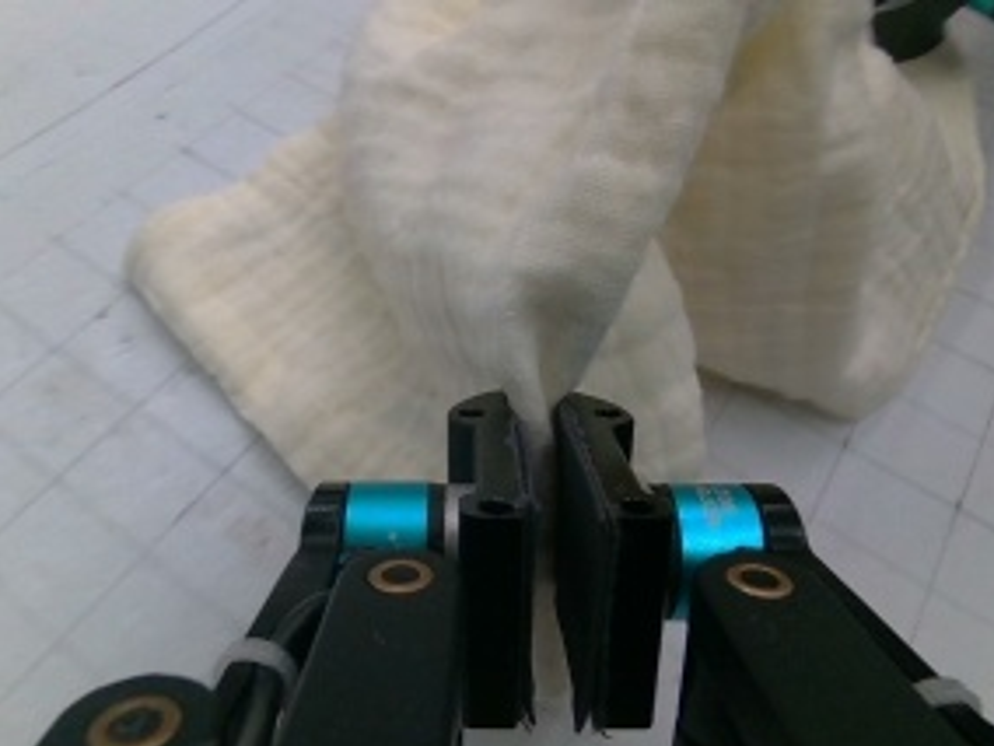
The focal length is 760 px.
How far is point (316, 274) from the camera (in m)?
0.17
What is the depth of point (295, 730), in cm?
5.2
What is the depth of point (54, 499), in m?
0.14
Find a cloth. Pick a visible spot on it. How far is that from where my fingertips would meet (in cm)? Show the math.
Where the fingertips would meet: pixel (523, 470), depth ~ 11.4 cm
Cloth: pixel (540, 225), depth ~ 9.4 cm
Ahead = object depth - fingertip depth = 9.4 - 11.4 = -2.0 cm
Right of the fingertips ~ 0.1 cm
Down from the fingertips ~ -3.1 cm
Straight-line distance = sqrt(ahead**2 + right**2 + down**2) = sqrt((-2.0)**2 + 0.1**2 + (-3.1)**2) = 3.7 cm
